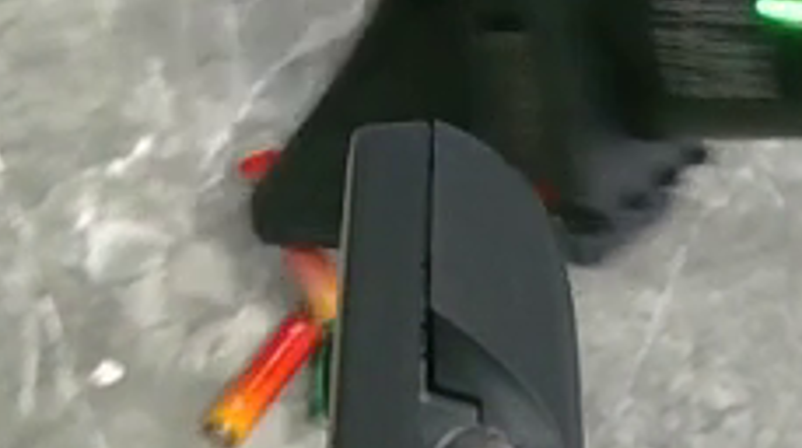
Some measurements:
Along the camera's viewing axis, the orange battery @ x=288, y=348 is 0.345 m out.
